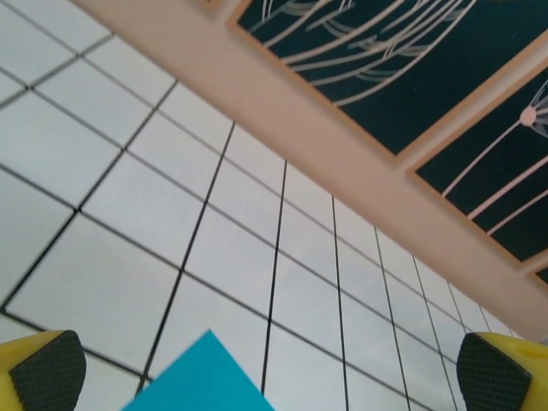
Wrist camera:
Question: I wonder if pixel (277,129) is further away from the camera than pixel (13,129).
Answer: yep

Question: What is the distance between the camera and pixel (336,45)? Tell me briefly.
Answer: Roughly 51.4 centimetres from the viewpoint.

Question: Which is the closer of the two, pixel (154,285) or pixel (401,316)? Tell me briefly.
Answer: Pixel (154,285), by the look of it.

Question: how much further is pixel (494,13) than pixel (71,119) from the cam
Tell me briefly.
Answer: Pixel (494,13) is farther by 10.9 centimetres.

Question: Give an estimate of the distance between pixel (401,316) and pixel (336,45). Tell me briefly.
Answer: Around 37.9 centimetres.

